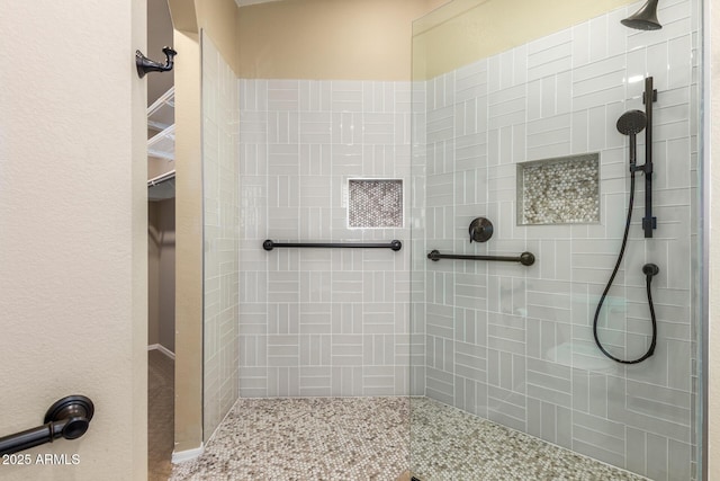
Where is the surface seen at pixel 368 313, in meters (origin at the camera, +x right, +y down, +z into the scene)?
(0.05, 0.46, 2.12)

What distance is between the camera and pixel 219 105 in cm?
180

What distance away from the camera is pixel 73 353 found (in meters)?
0.59

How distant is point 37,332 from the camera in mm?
551

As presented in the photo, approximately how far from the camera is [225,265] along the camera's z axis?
6.17ft

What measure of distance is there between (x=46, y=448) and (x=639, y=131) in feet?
6.35

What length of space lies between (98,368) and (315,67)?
6.53 feet

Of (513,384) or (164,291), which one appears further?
(164,291)

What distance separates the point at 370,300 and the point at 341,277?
23cm

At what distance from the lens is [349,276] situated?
212cm

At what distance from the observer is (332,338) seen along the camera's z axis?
212 centimetres

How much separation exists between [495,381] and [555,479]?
44cm

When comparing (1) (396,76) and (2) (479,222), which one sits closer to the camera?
(2) (479,222)

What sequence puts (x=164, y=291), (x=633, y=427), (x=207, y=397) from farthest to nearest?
(x=164, y=291)
(x=207, y=397)
(x=633, y=427)

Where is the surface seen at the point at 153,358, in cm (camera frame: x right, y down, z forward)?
(-176, 101, 290)

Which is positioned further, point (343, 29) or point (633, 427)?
point (343, 29)

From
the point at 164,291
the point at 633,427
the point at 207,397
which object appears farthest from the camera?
the point at 164,291

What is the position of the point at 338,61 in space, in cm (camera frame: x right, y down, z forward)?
(-14, -111, 211)

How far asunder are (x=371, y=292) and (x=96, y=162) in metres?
1.68

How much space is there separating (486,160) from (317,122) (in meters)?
1.03

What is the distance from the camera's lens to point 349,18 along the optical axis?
2.09 meters

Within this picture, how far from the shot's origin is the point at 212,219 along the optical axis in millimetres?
1699

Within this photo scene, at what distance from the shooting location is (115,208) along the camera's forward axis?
638 mm
